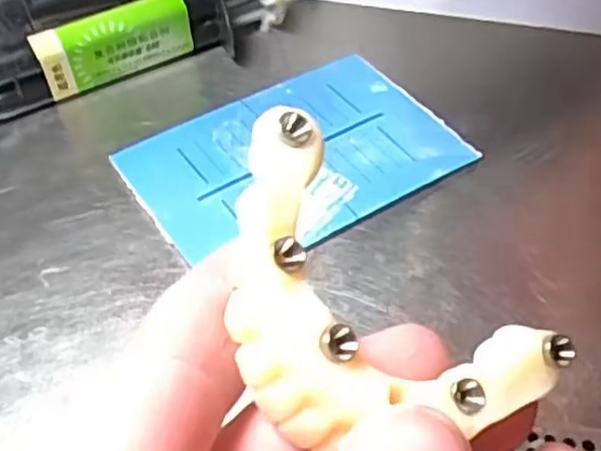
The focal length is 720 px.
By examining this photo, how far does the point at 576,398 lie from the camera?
14.8 cm

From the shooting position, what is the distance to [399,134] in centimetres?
20.2

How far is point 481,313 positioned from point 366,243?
0.03 metres

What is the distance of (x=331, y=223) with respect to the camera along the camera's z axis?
18.0cm

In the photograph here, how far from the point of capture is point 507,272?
0.566 feet

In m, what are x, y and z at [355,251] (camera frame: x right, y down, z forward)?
(0.014, 0.006, 0.177)

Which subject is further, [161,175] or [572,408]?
[161,175]

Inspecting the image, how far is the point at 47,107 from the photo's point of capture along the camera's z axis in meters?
0.22

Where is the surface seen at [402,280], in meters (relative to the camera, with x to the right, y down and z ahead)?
(0.024, 0.013, 0.171)

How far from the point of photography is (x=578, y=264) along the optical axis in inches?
6.80

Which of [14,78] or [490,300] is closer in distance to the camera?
[490,300]

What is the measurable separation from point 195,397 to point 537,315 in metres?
0.10

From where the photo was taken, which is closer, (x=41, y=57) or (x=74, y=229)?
(x=74, y=229)

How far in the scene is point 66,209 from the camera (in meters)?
0.19

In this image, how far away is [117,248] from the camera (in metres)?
0.18

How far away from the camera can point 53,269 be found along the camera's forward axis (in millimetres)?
176

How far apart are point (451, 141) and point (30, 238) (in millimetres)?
114

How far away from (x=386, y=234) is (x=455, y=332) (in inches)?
1.27

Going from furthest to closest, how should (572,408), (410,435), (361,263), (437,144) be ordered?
1. (437,144)
2. (361,263)
3. (572,408)
4. (410,435)

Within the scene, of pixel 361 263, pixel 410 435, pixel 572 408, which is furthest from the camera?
pixel 361 263

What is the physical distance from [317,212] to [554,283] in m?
0.06

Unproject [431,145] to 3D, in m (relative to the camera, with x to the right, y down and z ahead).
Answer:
(0.036, -0.022, 0.199)

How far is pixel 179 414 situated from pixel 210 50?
0.17 m
